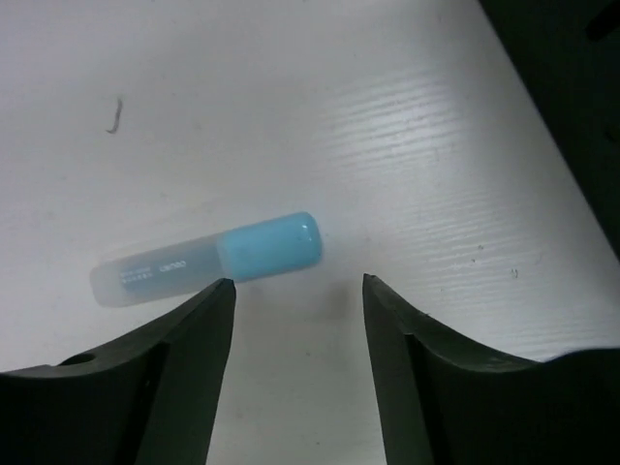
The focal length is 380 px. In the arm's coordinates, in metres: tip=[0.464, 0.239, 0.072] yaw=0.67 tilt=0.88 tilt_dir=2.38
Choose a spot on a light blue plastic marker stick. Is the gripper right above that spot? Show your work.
Light blue plastic marker stick: at (283, 244)
Where the gripper would land: (313, 275)
Offset right in the picture ≈ -0.010 m
Offset up in the picture ≈ 0.015 m
Picture right, in the arm's axes = (cos(yaw), sin(yaw)) = (cos(0.67), sin(0.67)) = (0.784, 0.621)
Picture up, in the arm's axes = (-sin(yaw), cos(yaw)) = (-0.621, 0.784)
Move = offset right · picture right + offset up · picture up = -0.010 · (0.784, 0.621) + 0.015 · (-0.621, 0.784) = (-0.017, 0.006) m
New position = tip + move = (0.464, 0.239) + (-0.017, 0.006) = (0.447, 0.245) m
Length of the move = √((-0.017)² + 0.006²) = 0.018 m
Lined up (within 0.02 m)? 0.018 < 0.02, so yes
